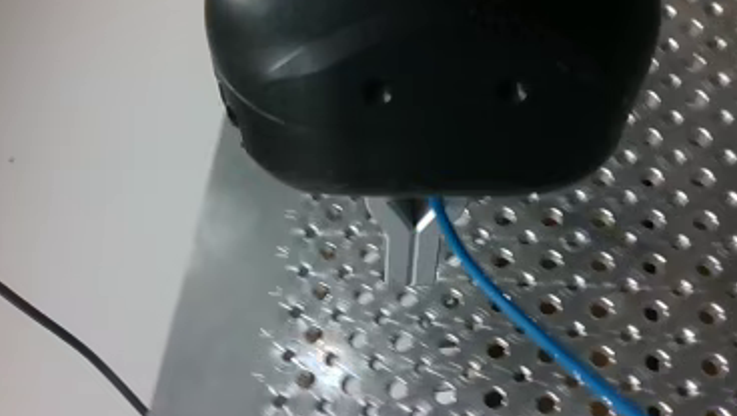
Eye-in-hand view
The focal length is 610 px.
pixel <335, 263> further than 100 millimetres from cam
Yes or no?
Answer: yes
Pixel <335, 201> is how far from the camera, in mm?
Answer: 293 millimetres
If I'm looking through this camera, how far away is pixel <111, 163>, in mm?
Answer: 340 millimetres
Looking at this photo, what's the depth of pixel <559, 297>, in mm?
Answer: 251 millimetres
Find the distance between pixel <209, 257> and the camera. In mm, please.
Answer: 296 millimetres
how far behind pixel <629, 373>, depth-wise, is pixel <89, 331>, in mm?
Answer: 65 millimetres
